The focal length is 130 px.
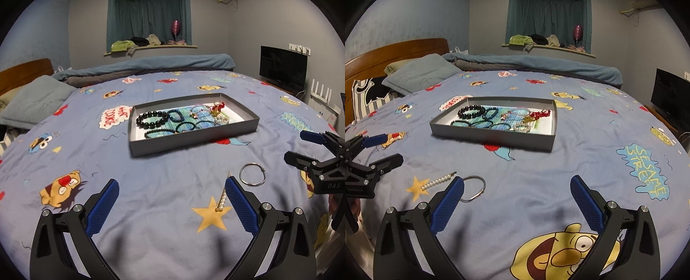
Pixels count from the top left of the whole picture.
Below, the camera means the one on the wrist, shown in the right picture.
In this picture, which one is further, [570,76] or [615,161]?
[570,76]

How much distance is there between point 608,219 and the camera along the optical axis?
5.1cm

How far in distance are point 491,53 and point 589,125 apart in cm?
237.9

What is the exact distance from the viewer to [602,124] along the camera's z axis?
0.321 m

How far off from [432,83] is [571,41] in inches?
105.73

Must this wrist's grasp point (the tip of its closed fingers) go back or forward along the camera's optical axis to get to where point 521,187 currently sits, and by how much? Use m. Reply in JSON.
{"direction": "forward", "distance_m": 0.038}

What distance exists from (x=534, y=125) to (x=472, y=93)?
1.229 ft

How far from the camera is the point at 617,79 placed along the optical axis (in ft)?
2.717

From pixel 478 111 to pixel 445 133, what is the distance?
153mm

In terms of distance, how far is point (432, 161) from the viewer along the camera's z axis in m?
0.215

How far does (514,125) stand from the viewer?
31.8cm

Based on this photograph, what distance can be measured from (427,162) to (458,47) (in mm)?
2269

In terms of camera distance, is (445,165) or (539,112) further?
(539,112)

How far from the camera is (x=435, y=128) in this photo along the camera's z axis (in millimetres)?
278

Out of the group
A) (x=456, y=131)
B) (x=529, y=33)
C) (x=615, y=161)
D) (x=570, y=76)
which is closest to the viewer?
(x=615, y=161)

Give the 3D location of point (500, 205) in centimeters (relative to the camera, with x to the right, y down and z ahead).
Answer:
(-1.8, 7.8, 14.6)

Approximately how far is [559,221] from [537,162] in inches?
4.07

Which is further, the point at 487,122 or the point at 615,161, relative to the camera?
the point at 487,122

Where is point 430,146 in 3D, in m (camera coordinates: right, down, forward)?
(-0.193, 0.012, 0.256)

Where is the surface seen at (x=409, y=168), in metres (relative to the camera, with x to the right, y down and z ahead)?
(-0.210, 0.054, 0.194)

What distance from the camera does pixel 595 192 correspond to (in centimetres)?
7.7

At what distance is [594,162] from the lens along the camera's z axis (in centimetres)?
20.4

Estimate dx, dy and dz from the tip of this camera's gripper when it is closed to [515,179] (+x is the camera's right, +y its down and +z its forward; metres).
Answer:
(-0.002, 0.017, 0.052)

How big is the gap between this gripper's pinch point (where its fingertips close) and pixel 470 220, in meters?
0.078

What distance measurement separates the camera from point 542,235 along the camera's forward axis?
0.370 feet

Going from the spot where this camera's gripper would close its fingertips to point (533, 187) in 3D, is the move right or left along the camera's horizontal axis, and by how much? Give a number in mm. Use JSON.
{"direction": "right", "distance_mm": 22}

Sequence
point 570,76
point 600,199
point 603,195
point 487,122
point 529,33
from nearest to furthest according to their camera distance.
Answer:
point 600,199 → point 603,195 → point 487,122 → point 570,76 → point 529,33
